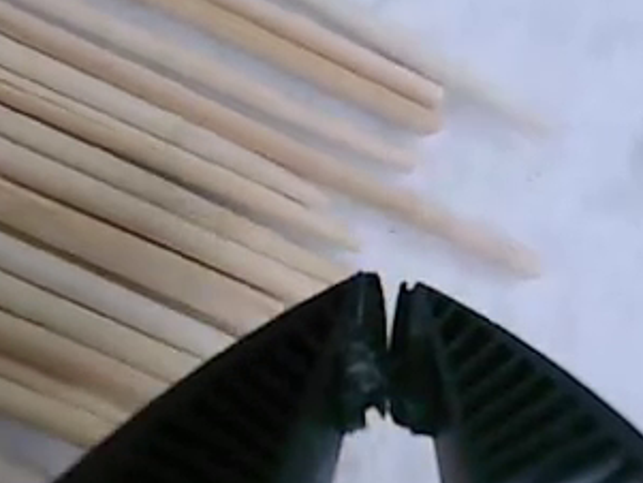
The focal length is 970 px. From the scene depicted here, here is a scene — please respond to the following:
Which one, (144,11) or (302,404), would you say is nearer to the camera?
(302,404)

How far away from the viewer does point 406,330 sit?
12.1cm

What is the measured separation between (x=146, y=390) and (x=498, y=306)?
0.073m

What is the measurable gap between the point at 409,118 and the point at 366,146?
1.1 cm

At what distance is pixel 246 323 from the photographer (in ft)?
0.611

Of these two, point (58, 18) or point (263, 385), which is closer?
point (263, 385)

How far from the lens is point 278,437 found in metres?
0.101

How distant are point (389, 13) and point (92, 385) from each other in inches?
3.75

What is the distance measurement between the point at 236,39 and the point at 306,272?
1.91 inches

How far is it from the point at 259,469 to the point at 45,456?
8.9cm

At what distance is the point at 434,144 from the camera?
0.205 m

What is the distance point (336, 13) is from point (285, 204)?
42 millimetres

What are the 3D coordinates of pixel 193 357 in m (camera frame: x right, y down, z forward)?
(-0.023, 0.021, 0.184)

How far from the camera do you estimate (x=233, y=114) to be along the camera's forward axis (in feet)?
0.632

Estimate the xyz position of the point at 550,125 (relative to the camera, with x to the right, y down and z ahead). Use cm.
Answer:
(5.1, -2.6, 21.3)

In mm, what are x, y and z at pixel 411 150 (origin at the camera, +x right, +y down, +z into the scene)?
(19, -19, 203)

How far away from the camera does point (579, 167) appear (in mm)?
214

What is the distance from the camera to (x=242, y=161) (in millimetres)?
191

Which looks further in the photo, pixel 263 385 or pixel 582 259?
pixel 582 259

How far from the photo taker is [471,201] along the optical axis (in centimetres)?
20.5

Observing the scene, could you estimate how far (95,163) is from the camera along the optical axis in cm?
18.4
